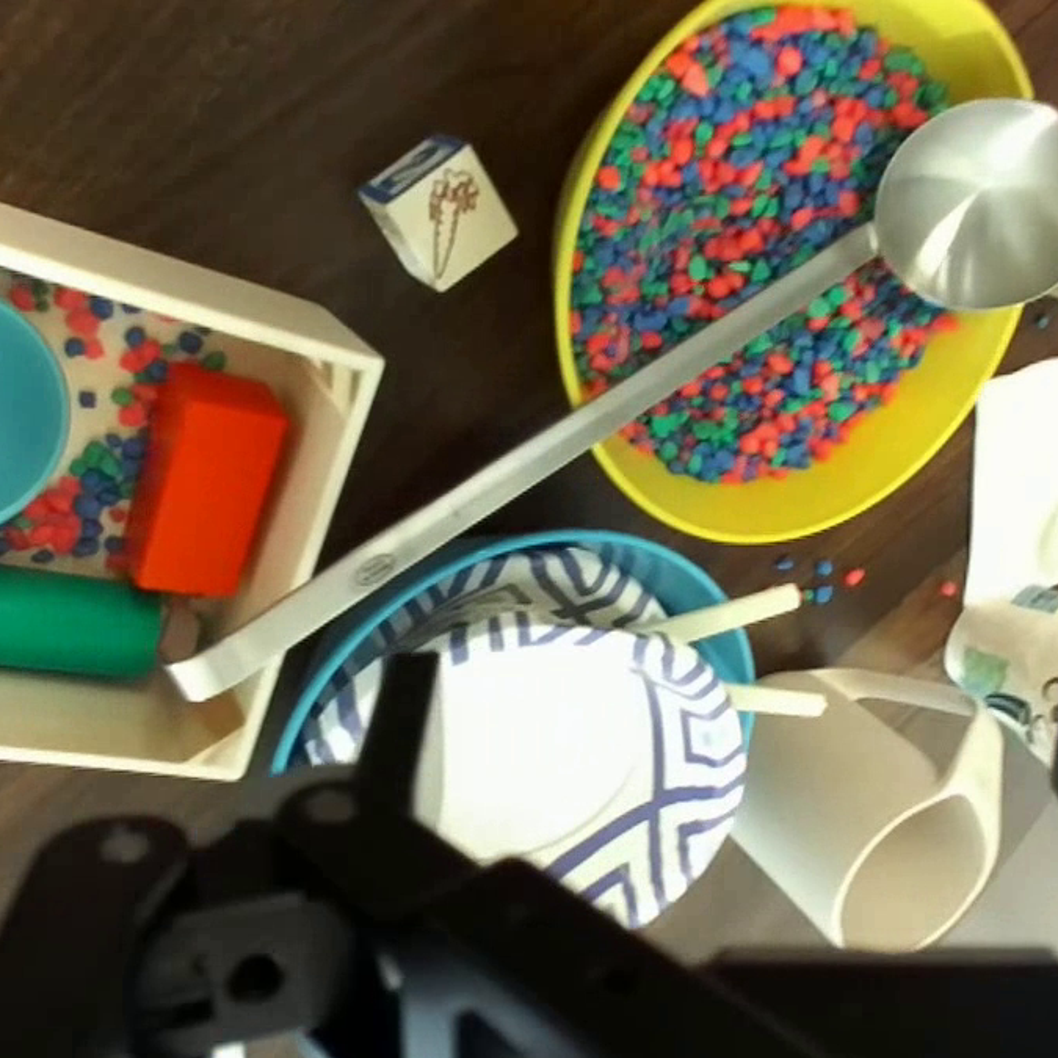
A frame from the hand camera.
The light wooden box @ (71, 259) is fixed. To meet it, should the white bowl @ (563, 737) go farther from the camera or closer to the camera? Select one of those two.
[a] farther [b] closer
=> [b] closer
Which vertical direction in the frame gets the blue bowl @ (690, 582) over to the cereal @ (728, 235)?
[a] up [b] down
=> [a] up
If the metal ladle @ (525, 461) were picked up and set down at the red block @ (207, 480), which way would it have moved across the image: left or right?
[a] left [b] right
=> [a] left
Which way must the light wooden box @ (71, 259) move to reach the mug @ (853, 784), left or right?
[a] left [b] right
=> [b] right
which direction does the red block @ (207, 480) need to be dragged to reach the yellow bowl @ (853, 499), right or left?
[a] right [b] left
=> [a] right
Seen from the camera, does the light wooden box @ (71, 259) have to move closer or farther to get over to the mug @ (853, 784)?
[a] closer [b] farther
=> [b] farther
